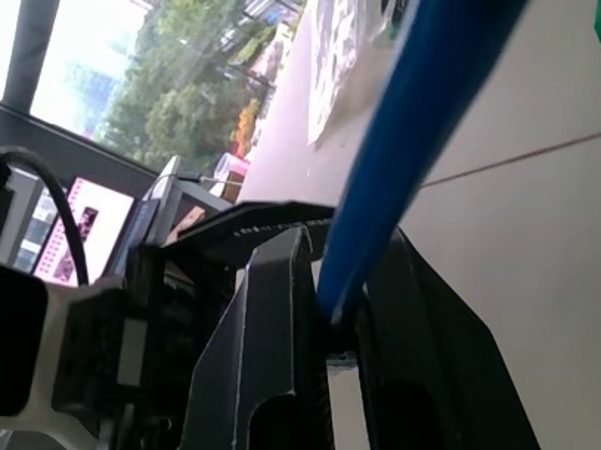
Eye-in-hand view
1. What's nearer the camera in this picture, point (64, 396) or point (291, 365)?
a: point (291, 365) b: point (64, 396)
a
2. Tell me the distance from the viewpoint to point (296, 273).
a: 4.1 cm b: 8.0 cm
b
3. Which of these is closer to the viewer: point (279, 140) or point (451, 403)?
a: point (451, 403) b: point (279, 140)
a
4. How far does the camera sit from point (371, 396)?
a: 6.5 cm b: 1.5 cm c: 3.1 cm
a
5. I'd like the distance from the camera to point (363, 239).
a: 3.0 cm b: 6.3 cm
b
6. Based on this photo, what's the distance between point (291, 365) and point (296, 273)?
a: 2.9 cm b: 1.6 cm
b
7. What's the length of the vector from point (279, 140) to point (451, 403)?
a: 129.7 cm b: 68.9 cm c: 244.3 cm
b
